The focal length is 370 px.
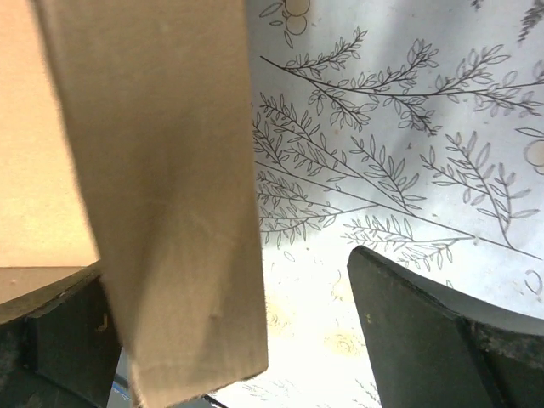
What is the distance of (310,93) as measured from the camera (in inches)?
6.22

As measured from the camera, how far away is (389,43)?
0.140 metres

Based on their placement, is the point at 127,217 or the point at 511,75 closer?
the point at 127,217

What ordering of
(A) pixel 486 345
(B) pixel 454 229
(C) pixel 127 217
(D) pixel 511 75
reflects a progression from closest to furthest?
(A) pixel 486 345 < (C) pixel 127 217 < (D) pixel 511 75 < (B) pixel 454 229

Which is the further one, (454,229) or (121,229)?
(454,229)

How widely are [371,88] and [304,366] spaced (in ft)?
0.543

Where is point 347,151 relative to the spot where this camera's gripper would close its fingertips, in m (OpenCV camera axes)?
(0.044, -0.043, 0.014)

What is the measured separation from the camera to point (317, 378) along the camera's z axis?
8.90 inches

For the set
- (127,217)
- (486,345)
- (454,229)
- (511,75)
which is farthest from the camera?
(454,229)

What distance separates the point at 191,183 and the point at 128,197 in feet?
0.051

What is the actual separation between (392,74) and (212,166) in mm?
90

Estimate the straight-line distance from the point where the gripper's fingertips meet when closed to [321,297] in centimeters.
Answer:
7.0

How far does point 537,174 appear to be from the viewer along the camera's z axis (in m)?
0.140

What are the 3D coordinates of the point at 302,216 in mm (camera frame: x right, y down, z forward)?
(15, 6, 184)

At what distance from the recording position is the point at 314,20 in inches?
5.75

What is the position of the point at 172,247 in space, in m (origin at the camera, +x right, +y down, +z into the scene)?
(-0.026, 0.011, 0.093)

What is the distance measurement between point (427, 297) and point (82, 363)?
90 mm

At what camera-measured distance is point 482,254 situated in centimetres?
15.9

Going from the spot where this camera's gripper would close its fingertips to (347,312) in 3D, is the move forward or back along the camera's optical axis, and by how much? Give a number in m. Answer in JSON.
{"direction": "forward", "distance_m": 0.048}

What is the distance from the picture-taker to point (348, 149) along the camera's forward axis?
162mm

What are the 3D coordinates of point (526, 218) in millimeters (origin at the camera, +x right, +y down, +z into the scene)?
(97, 5, 147)

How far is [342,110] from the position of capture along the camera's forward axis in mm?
156

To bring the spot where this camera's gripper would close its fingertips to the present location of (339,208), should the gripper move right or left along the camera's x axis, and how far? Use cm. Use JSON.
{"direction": "right", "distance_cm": 4.3}

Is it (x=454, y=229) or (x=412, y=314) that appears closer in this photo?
(x=412, y=314)

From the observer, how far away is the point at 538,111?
133 millimetres

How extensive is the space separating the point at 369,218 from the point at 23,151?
18.3 centimetres

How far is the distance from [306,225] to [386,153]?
0.052 m
